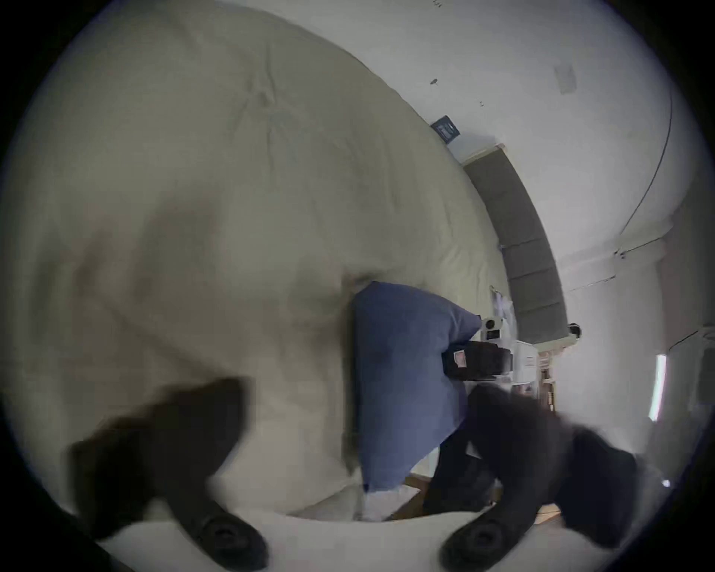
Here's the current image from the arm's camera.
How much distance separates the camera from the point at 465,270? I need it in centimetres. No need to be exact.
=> About 44 centimetres from the camera.
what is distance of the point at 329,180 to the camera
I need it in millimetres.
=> The point at 329,180 sits about 181 millimetres away.
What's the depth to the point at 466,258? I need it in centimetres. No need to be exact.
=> About 47 centimetres.
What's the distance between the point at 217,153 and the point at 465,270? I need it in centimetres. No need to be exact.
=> I get 48 centimetres.
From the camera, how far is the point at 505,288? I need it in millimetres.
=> The depth is 808 millimetres.
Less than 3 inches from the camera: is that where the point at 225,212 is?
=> no
